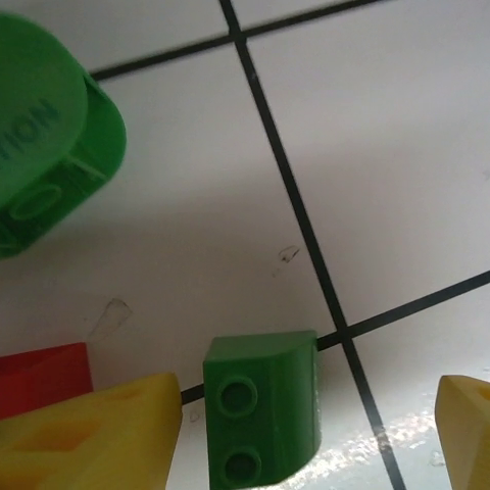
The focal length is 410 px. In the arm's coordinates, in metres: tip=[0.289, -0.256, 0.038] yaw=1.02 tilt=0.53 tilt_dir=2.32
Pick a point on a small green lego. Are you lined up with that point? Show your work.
Small green lego: at (260, 408)
Spot straight below the gripper: (302, 384)
Gap right in the picture ≈ -0.011 m
Gap up in the picture ≈ -0.003 m
Picture right, in the arm's axes = (cos(yaw), sin(yaw)) = (cos(1.02), sin(1.02)) = (0.523, 0.852)
Picture up, in the arm's axes = (-sin(yaw), cos(yaw)) = (-0.852, 0.523)
Move = gap right * picture right + gap up * picture up = -0.011 * (0.523, 0.852) + (-0.003) * (-0.852, 0.523) = (-0.003, -0.011) m
New position = tip + move = (0.289, -0.256) + (-0.003, -0.011) = (0.286, -0.267) m
Length of the move = sqrt((-0.003)^2 + (-0.011)^2) = 0.011 m
Lined up (within 0.02 m)? 0.011 < 0.02, so yes
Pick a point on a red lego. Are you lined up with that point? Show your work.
Red lego: at (29, 378)
Spot straight below the gripper: (302, 384)
Gap right in the picture ≈ -0.063 m
Gap up in the picture ≈ 0.005 m
Picture right, in the arm's axes = (cos(yaw), sin(yaw)) = (cos(1.02), sin(1.02)) = (0.523, 0.852)
Picture up, in the arm's axes = (-sin(yaw), cos(yaw)) = (-0.852, 0.523)
Move = gap right * picture right + gap up * picture up = -0.063 * (0.523, 0.852) + 0.005 * (-0.852, 0.523) = (-0.037, -0.051) m
New position = tip + move = (0.289, -0.256) + (-0.037, -0.051) = (0.252, -0.307) m
Length of the move = sqrt((-0.037)^2 + (-0.051)^2) = 0.063 m
Lined up (within 0.02 m)? 0.063 >= 0.02, so no
